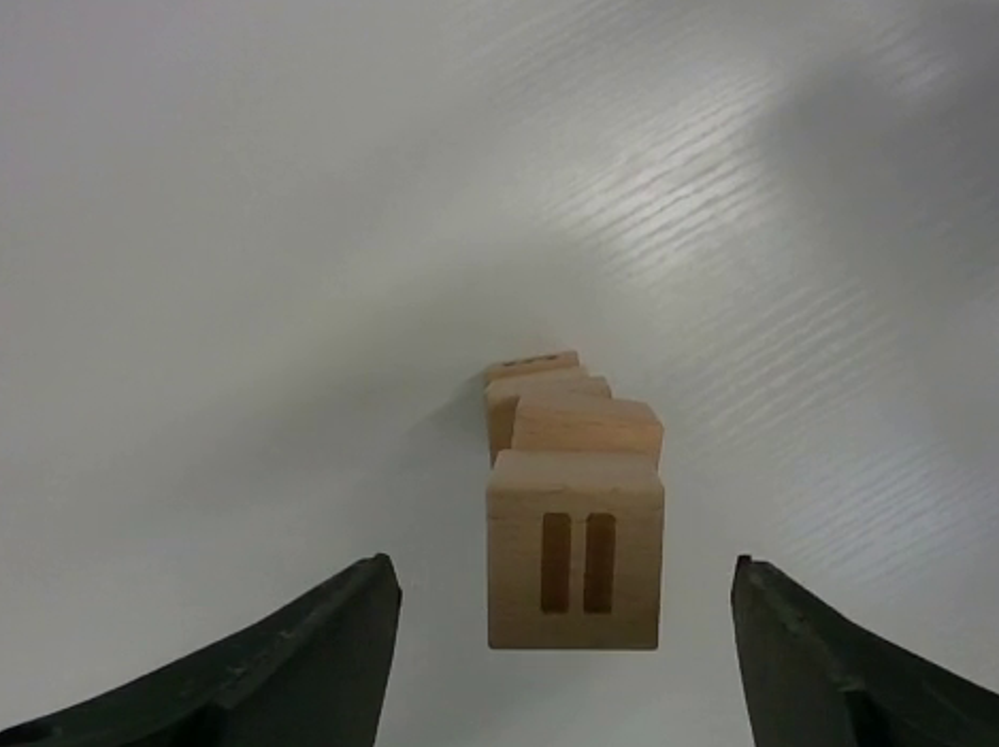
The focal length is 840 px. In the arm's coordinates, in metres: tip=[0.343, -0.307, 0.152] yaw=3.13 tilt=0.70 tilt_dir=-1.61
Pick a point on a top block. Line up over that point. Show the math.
Top block: at (574, 562)
Going straight down, the gripper lands at: (560, 575)
Gap right in the picture: about 0.003 m
Gap up in the picture: about 0.006 m
Picture right, in the arm's axes = (cos(yaw), sin(yaw)) = (cos(3.13), sin(3.13)) = (-1.000, 0.012)
Picture up, in the arm's axes = (-sin(yaw), cos(yaw)) = (-0.012, -1.000)
Move = gap right * picture right + gap up * picture up = 0.003 * (-1.000, 0.012) + 0.006 * (-0.012, -1.000) = (-0.003, -0.006) m
New position = tip + move = (0.343, -0.307) + (-0.003, -0.006) = (0.340, -0.313) m
Distance to move = sqrt((-0.003)^2 + (-0.006)^2) = 0.007 m
Lined up to begin with (within 0.02 m)? 0.007 < 0.02, so yes
